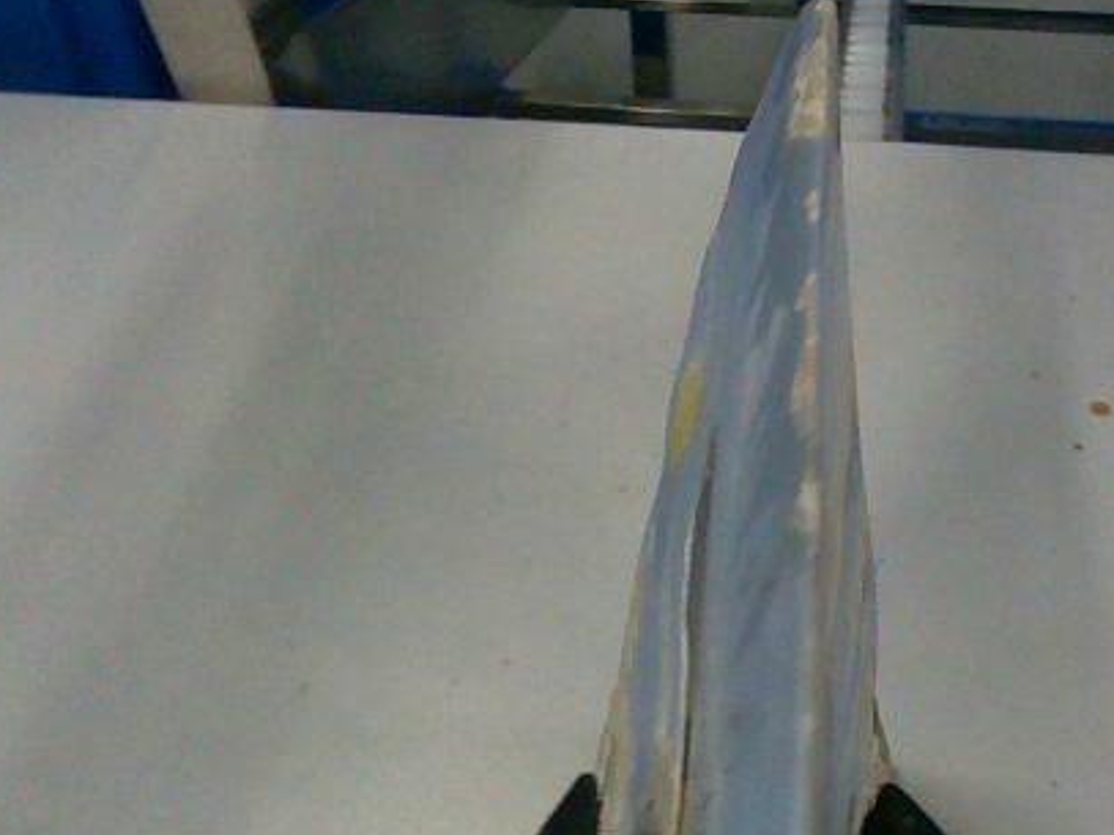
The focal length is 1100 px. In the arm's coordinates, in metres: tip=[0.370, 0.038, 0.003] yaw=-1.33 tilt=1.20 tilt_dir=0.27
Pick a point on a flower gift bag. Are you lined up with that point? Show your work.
Flower gift bag: at (756, 510)
Going straight down, the gripper lands at: (741, 807)
Error right in the picture ≈ 0.003 m
Error up in the picture ≈ 0.015 m
Picture right, in the arm's axes = (cos(yaw), sin(yaw)) = (cos(-1.33), sin(-1.33)) = (0.238, -0.971)
Picture up, in the arm's axes = (-sin(yaw), cos(yaw)) = (0.971, 0.238)
Move = error right × picture right + error up × picture up = 0.003 × (0.238, -0.971) + 0.015 × (0.971, 0.238) = (0.015, 0.001) m
Goal = tip + move = (0.370, 0.038) + (0.015, 0.001) = (0.385, 0.039) m
Distance to move = √(0.015² + 0.001²) = 0.015 m
Lined up (within 0.02 m)? 0.015 < 0.02, so yes
